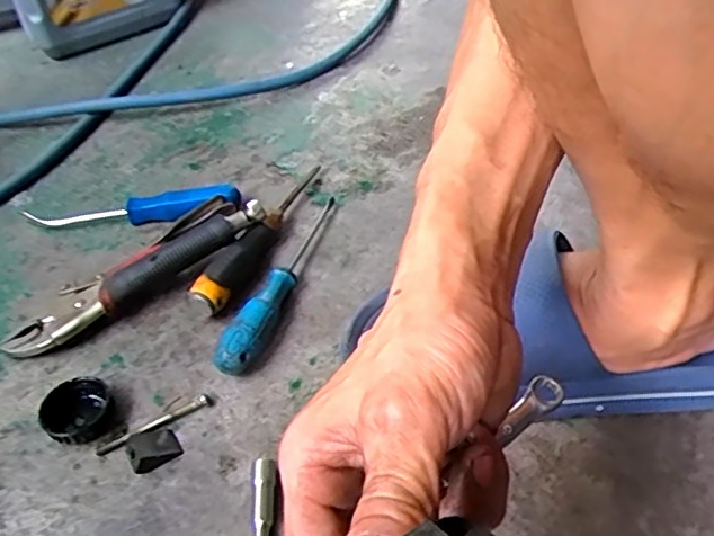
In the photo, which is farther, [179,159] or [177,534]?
[179,159]

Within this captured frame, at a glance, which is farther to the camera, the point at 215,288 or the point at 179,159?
the point at 179,159

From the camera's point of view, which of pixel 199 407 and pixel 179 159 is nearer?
pixel 199 407

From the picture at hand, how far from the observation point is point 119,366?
475mm

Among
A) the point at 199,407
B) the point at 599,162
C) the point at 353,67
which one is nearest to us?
the point at 599,162

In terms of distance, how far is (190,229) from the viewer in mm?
536

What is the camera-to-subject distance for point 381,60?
0.809 m

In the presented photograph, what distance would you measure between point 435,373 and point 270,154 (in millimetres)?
482

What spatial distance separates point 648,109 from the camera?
19.8 cm

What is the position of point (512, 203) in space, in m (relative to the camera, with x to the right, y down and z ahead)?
(0.067, -0.028, 0.284)

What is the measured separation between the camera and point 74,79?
80.6 centimetres

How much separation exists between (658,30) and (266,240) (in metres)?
0.405

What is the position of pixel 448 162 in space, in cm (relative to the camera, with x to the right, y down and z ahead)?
(3.9, -4.5, 28.1)

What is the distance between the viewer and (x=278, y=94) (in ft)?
2.439

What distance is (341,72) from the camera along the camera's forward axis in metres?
0.780

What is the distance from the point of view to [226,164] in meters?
0.651

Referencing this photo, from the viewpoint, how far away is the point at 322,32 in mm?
871

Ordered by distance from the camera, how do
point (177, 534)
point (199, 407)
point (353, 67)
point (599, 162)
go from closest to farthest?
1. point (599, 162)
2. point (177, 534)
3. point (199, 407)
4. point (353, 67)

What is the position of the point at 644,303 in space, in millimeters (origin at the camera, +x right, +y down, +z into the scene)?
(154, 19, 352)

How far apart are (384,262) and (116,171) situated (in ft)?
0.993

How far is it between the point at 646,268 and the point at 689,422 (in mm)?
133

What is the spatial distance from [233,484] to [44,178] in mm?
403

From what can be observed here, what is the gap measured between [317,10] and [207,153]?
368 millimetres
